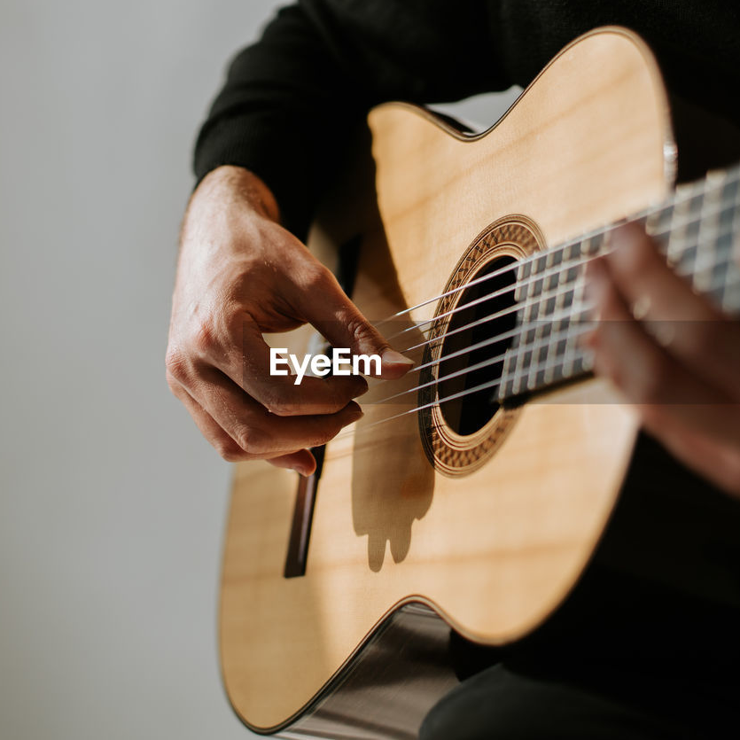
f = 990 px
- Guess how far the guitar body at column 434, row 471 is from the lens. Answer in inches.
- 20 inches
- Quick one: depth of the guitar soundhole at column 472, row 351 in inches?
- 20 inches
